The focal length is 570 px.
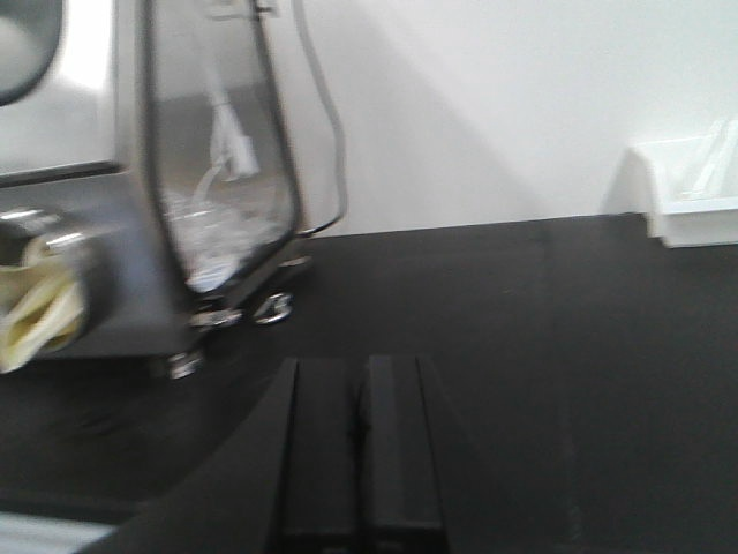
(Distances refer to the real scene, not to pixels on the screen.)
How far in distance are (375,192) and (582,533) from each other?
82.1cm

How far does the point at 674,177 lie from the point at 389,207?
0.481 meters

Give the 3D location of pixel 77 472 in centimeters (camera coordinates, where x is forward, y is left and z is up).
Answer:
(50.0, 24.2, -19.4)

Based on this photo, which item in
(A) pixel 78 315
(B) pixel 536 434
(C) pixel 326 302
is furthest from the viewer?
(C) pixel 326 302

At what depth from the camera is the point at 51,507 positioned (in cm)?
46.6

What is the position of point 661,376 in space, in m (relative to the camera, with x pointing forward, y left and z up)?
(0.469, -0.251, -0.103)

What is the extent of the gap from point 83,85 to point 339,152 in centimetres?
56.6

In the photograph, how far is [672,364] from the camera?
482 mm

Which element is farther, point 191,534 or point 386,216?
point 386,216

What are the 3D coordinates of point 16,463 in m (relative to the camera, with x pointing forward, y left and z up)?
(0.529, 0.313, -0.197)

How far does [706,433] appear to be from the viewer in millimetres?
396

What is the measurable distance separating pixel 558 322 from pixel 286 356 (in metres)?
0.294

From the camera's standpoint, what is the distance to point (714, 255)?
66.9cm

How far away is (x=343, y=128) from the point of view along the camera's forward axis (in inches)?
42.39

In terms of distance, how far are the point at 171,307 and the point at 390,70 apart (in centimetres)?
60.8

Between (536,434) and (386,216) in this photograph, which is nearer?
(536,434)

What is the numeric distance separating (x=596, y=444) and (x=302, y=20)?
0.871 m

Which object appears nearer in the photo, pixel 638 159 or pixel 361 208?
pixel 638 159

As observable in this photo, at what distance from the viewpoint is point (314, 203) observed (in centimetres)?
114.4

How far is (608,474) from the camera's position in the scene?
37.8 cm

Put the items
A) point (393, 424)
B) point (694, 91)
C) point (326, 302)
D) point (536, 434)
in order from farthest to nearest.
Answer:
point (694, 91)
point (326, 302)
point (536, 434)
point (393, 424)

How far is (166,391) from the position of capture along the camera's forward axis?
60.4cm

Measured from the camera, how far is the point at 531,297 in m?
0.653
